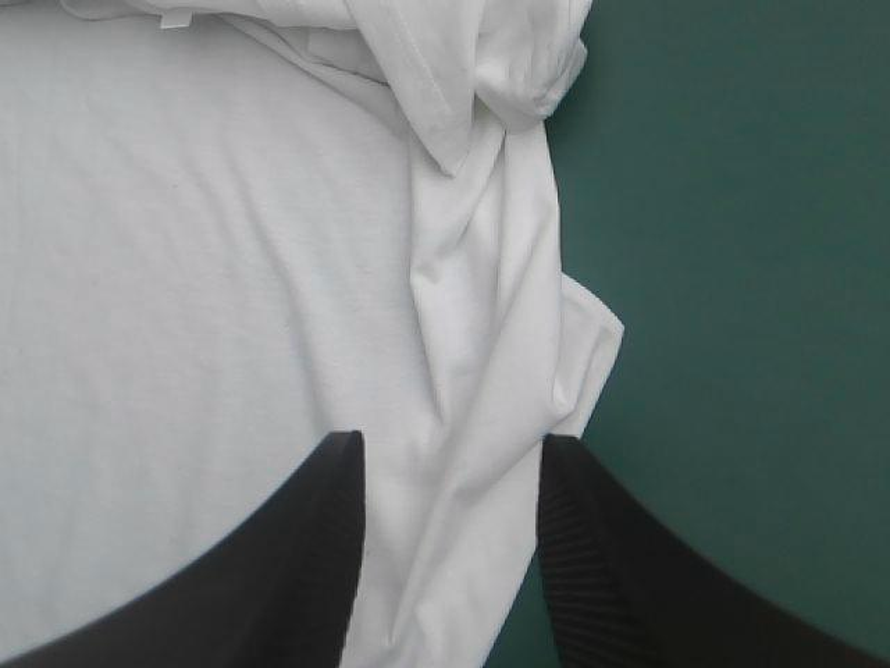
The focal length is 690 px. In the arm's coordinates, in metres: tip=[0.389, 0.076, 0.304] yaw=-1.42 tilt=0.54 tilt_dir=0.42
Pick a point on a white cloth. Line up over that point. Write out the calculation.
White cloth: pixel (264, 253)
Where the gripper would land: (511, 437)
Offset right in the image ≈ -0.131 m
Offset up in the image ≈ 0.093 m
Image right, in the arm's axes = (cos(yaw), sin(yaw)) = (cos(-1.42), sin(-1.42)) = (0.150, -0.989)
Image up, in the arm's axes = (-sin(yaw), cos(yaw)) = (0.989, 0.150)
Move = offset right × image right + offset up × image up = -0.131 × (0.150, -0.989) + 0.093 × (0.989, 0.150) = (0.072, 0.144) m
Goal = tip + move = (0.389, 0.076) + (0.072, 0.144) = (0.461, 0.220) m
Length of the move = √(0.072² + 0.144²) = 0.161 m
Lined up before moving (within 0.02 m)? 0.161 ≥ 0.02, so no
